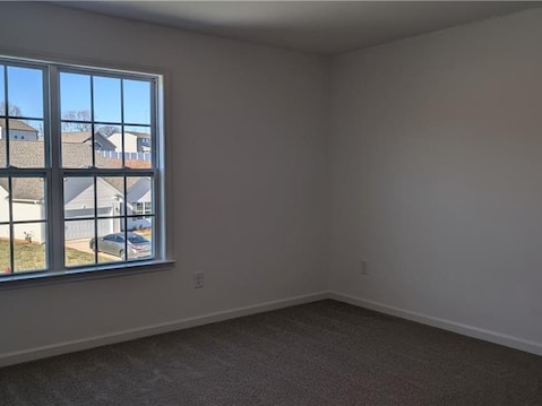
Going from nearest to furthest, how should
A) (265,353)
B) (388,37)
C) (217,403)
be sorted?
(217,403)
(265,353)
(388,37)

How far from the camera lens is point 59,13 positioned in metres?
3.49

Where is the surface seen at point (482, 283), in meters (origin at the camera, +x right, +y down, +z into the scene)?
(1.62, 0.62, 3.84)

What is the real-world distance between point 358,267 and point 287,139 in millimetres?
1389

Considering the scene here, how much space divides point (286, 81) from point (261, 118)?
0.46 metres

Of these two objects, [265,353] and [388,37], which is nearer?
[265,353]

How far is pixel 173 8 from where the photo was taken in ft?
11.5

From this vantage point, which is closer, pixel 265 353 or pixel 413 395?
pixel 413 395

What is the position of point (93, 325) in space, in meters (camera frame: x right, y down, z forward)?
(-1.29, 0.89, 3.73)

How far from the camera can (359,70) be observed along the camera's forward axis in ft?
15.5

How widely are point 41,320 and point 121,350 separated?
0.58 metres

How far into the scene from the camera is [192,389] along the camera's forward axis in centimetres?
301

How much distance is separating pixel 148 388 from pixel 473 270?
2.52 m

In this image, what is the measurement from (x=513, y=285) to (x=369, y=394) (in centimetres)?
149

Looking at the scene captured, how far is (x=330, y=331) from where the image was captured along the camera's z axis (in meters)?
4.04

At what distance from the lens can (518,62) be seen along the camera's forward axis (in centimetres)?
355

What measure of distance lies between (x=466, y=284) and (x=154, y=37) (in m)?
3.09

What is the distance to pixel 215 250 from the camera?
4.32 metres

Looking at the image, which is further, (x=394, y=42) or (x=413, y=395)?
(x=394, y=42)

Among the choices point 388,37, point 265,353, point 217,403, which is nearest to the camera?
point 217,403

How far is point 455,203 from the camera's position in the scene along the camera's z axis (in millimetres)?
3995

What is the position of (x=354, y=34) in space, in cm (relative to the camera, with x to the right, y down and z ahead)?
(69, -139, 415)

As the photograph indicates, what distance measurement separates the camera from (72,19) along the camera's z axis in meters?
3.55
